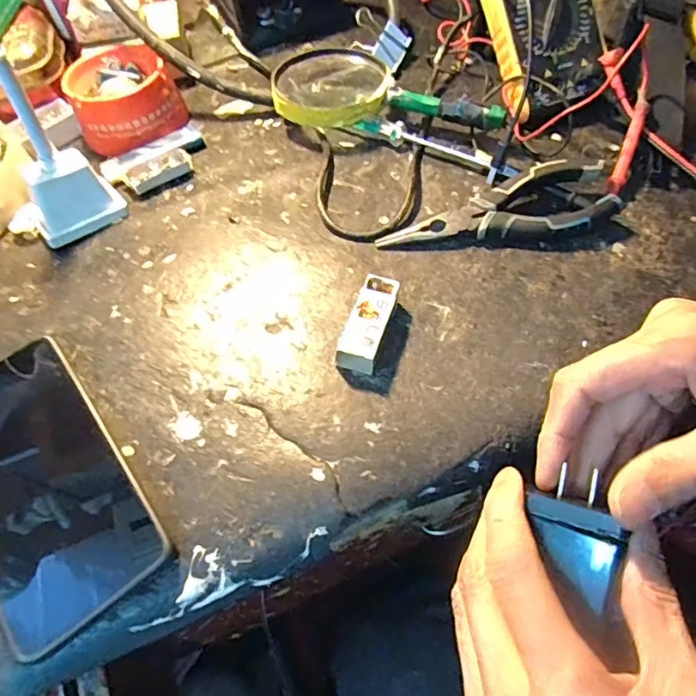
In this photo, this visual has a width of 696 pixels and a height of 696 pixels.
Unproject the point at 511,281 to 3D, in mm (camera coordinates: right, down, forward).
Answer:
(106, -44, 342)

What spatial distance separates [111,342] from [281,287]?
10.9cm

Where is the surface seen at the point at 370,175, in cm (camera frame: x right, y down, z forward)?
(1.7, -13.3, 40.6)

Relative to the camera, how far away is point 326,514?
276 millimetres

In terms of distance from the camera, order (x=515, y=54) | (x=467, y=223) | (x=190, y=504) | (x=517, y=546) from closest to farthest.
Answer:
(x=517, y=546), (x=190, y=504), (x=467, y=223), (x=515, y=54)

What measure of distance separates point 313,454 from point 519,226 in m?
0.200

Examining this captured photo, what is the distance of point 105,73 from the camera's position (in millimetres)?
437

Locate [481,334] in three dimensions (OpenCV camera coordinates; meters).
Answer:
(0.081, -0.009, 0.324)

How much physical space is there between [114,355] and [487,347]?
0.225m

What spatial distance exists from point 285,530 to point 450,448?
95 mm

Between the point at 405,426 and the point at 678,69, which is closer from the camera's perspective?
the point at 405,426

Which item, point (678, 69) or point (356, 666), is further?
point (678, 69)

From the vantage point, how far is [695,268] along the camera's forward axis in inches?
13.24

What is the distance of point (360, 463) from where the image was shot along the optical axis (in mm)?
286

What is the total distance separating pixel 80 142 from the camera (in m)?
0.457

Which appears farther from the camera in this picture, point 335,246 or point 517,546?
point 335,246

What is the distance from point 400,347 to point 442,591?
0.656 ft

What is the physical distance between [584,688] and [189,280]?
301mm

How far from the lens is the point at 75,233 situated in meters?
0.385

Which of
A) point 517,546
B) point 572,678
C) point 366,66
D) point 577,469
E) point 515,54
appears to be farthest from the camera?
point 366,66

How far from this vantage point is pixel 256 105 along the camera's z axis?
0.457m

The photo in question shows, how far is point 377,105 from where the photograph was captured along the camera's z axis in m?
0.415

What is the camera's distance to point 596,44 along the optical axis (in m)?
0.399
